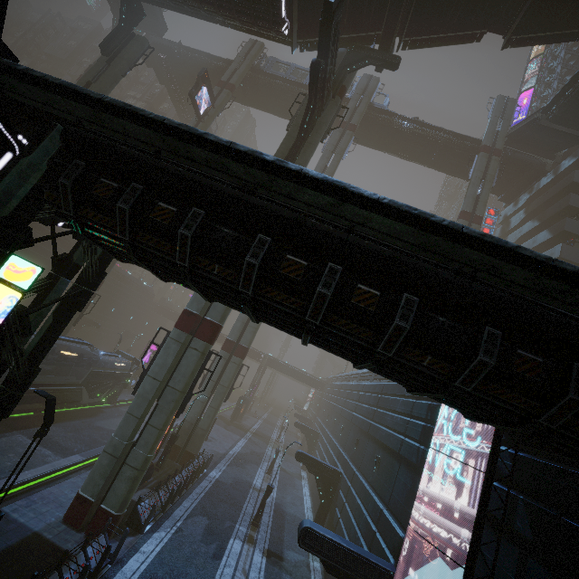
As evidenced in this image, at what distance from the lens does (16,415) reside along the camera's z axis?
20422mm

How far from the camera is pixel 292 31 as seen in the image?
1862 centimetres

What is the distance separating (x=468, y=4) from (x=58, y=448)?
3904cm

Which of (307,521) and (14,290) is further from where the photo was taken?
(307,521)

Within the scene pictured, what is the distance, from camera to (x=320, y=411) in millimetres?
49219

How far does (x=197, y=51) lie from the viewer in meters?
38.2

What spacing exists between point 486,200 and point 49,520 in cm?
3922

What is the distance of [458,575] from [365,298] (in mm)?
8864

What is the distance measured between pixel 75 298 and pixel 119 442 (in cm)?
867

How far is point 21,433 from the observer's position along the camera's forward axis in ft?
62.4

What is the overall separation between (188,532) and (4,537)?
314 inches

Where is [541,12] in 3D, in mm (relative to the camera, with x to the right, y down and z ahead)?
(15910, -17510, 18281)

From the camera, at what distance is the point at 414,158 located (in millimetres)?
37844

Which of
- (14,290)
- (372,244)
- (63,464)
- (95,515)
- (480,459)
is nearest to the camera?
(372,244)

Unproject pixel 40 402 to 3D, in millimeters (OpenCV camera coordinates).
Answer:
(-17474, 7897, 20297)

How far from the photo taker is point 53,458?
18.1 m

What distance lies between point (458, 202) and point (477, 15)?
5631 cm

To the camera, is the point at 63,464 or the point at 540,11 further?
the point at 540,11

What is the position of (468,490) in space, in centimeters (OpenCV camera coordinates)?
(525, 592, 851)

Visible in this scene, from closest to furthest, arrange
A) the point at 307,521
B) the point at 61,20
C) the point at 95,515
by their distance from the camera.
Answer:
1. the point at 307,521
2. the point at 95,515
3. the point at 61,20

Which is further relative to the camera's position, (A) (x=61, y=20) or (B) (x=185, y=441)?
(A) (x=61, y=20)

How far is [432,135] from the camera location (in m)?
34.2

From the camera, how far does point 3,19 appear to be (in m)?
5.31
